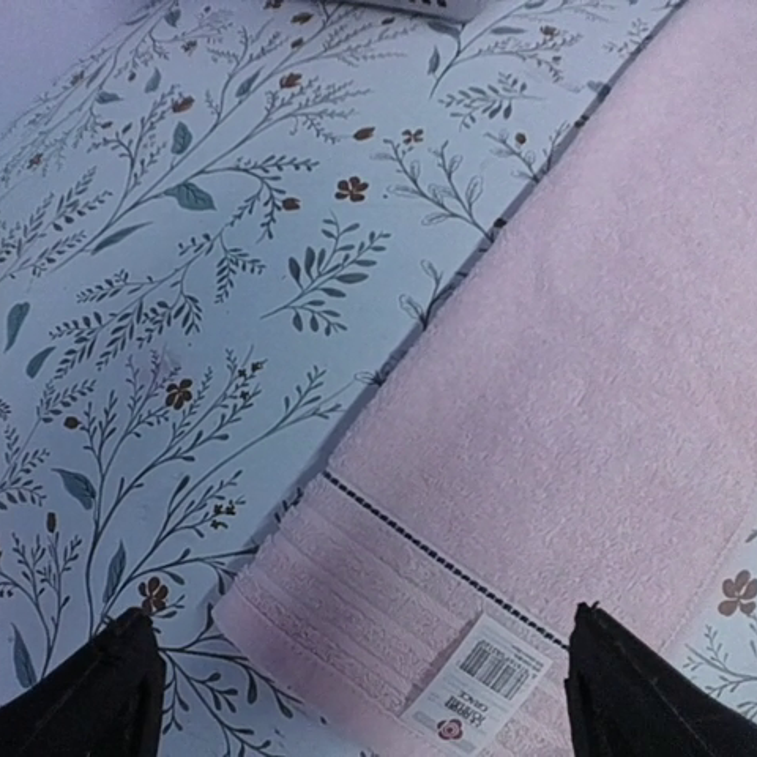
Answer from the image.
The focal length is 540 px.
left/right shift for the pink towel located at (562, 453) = right by 7.5 cm
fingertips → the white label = 10.6 cm
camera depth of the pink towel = 19.3 cm
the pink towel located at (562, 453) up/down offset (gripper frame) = down by 2.4 cm
